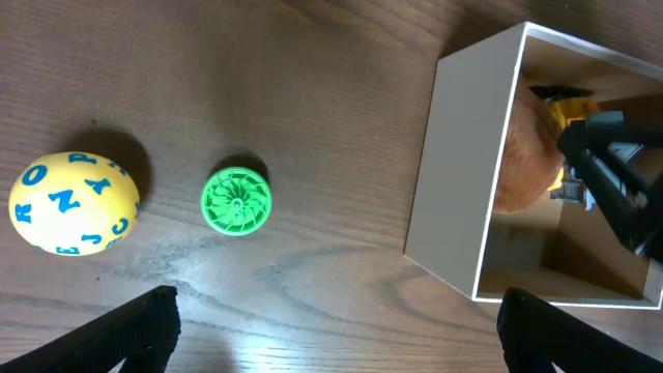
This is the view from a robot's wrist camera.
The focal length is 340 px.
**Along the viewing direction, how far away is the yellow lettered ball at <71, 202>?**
approximately 18.8 cm

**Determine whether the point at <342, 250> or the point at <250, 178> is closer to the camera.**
the point at <250, 178>

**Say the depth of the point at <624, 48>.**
approximately 37.4 cm

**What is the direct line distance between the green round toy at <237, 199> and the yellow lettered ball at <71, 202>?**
approximately 9.8 cm

